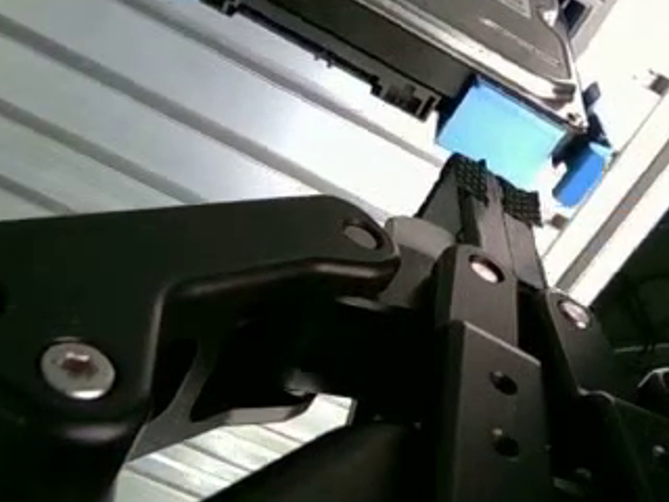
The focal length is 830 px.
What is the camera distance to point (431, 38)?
0.198 m

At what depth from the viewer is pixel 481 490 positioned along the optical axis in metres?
0.074

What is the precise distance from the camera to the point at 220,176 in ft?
1.330

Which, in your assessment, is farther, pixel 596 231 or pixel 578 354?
pixel 596 231

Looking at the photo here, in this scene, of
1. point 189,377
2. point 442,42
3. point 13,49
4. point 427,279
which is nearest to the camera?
point 189,377

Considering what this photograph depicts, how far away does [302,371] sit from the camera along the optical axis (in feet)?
0.359

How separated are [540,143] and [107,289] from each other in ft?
0.463

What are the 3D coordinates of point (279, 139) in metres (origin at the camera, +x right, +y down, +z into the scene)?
(-0.025, -0.052, 0.390)

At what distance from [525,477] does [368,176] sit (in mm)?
320

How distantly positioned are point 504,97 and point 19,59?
0.267 meters

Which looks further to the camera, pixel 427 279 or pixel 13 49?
pixel 13 49

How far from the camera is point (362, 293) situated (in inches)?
4.33

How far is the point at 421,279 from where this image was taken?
0.400ft

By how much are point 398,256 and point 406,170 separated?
0.912ft

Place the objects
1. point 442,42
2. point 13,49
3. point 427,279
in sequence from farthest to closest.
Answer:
point 13,49
point 442,42
point 427,279

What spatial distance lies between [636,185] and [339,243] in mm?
303

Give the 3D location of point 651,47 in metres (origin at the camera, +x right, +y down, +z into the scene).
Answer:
(0.134, -0.087, 0.339)

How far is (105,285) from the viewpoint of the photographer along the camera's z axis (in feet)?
0.280

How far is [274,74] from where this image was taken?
14.72 inches

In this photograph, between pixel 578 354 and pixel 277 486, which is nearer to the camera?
pixel 277 486

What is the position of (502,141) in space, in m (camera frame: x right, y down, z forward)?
(0.042, -0.027, 0.203)

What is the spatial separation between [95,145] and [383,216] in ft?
0.460

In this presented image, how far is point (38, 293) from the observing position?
81 millimetres
